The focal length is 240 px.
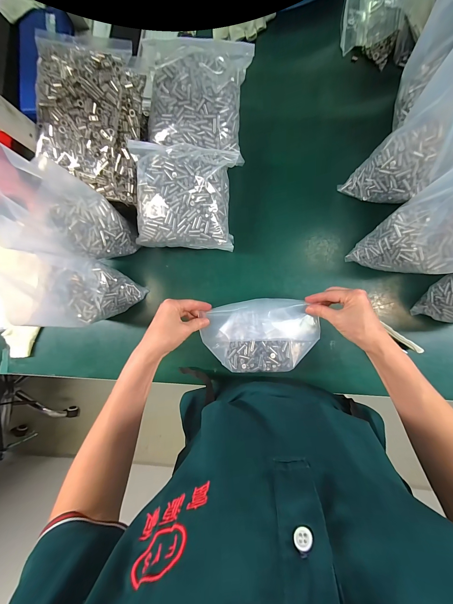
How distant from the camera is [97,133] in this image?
383 millimetres

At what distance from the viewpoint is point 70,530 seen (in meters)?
0.230

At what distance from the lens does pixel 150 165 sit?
0.407m

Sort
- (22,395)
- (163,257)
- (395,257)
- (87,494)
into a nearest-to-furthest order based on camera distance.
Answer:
(87,494)
(395,257)
(163,257)
(22,395)

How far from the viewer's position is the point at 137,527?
185 millimetres

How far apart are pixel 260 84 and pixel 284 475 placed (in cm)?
64.3

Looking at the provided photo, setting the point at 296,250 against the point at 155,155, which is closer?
the point at 155,155

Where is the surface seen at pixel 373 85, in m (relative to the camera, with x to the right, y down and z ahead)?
(0.292, -0.430, 0.480)

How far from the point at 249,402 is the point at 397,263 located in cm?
33.5

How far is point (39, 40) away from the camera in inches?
15.31

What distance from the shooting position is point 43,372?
0.535 meters

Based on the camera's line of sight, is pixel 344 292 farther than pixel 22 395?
No

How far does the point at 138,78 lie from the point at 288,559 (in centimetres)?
61.9

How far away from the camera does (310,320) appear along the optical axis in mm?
387

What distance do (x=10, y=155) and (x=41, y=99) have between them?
5.46 inches

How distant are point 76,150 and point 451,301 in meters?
0.658

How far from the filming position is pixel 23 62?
1.658ft

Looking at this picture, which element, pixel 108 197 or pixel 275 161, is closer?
pixel 108 197

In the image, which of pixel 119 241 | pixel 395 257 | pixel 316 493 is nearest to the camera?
pixel 316 493

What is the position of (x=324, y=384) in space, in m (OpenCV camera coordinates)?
(0.194, 0.163, 0.476)

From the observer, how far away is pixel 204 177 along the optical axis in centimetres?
40.4

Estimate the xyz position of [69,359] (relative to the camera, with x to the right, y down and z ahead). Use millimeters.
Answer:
(-343, 126, 529)

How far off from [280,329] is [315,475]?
23.7 centimetres
